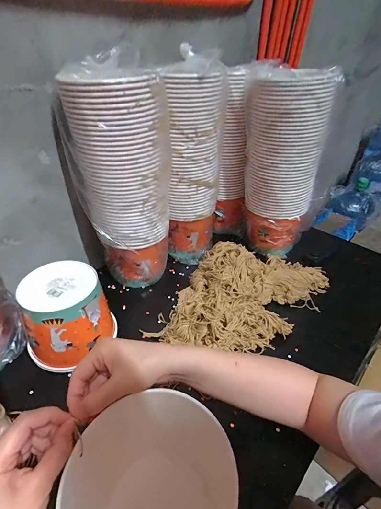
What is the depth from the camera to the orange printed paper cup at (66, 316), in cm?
49.9
